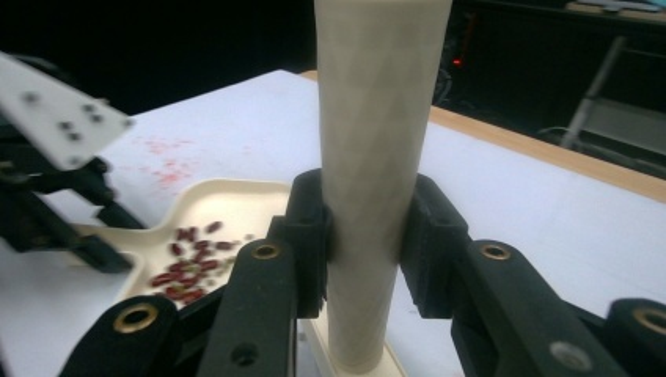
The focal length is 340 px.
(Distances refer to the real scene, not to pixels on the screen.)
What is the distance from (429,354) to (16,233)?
0.270 m

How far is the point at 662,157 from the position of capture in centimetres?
150.3

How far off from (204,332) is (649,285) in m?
0.353

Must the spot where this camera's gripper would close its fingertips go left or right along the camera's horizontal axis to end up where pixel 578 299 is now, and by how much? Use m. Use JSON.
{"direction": "right", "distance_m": 0.181}

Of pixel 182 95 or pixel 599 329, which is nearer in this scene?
pixel 599 329

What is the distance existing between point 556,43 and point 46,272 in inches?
69.05

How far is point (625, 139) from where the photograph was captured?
137.4cm

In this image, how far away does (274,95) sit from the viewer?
21.83 inches

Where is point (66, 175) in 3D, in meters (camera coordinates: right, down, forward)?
(-0.188, -0.010, 0.240)

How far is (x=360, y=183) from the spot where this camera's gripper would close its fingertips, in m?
0.037

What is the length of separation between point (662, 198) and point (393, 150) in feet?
1.607

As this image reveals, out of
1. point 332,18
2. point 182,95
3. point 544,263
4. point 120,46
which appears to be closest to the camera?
point 332,18

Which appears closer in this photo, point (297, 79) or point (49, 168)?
point (49, 168)

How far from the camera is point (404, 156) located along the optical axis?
74 mm

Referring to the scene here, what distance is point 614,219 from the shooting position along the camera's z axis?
1.106 ft

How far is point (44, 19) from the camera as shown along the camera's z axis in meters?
0.791

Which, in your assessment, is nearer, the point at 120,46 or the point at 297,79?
the point at 297,79

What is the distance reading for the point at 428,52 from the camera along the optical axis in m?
0.062

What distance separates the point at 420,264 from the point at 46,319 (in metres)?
0.278

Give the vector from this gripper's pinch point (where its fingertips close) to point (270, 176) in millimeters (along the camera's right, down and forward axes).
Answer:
(-76, -22, 265)

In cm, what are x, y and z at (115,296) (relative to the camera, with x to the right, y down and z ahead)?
(-16.1, 7.9, 25.1)

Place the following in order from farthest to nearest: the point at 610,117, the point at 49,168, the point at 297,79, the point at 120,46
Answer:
1. the point at 610,117
2. the point at 120,46
3. the point at 297,79
4. the point at 49,168

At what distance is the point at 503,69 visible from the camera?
1650mm

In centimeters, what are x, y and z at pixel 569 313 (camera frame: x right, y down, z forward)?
(3.9, 2.0, 5.5)

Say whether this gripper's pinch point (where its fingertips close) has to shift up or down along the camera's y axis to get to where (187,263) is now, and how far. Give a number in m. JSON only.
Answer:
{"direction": "down", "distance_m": 0.051}

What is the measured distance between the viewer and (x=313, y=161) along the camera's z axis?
405 millimetres

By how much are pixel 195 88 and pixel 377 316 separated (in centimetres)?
124.7
